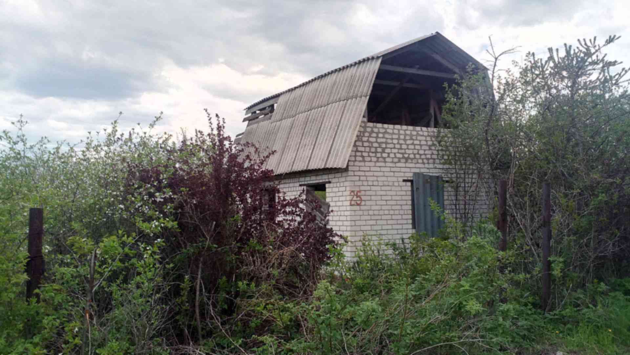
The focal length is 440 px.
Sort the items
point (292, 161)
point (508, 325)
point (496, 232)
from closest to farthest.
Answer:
point (508, 325)
point (496, 232)
point (292, 161)

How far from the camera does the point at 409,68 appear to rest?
957 cm

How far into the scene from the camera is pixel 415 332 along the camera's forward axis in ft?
11.1

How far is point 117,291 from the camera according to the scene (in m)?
3.78

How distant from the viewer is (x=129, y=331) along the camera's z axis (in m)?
3.80

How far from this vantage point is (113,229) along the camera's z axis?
203 inches

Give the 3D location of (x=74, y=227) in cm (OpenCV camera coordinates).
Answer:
(-241, 50, 439)

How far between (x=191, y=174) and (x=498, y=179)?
511 cm

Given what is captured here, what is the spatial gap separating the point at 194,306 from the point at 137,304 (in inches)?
34.8

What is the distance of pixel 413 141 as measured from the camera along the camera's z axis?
29.6ft

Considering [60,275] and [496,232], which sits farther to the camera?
[496,232]

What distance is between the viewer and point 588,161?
20.1ft

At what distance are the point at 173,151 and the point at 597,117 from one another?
19.1 ft

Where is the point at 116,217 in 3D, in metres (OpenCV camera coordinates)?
(-2.20, 0.44, 4.87)

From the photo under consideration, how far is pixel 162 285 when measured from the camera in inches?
163

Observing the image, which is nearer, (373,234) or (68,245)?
(68,245)

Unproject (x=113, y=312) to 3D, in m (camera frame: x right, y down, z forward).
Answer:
(-1.73, 1.15, 3.76)

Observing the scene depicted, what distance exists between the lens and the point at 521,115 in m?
7.09

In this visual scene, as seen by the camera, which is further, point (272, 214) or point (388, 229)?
point (388, 229)

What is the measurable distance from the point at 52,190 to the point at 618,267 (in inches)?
306

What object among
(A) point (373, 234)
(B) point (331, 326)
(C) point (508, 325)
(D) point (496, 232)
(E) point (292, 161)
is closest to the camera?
(B) point (331, 326)

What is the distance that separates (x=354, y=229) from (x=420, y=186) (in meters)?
1.72

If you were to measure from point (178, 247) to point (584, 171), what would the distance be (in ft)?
17.6
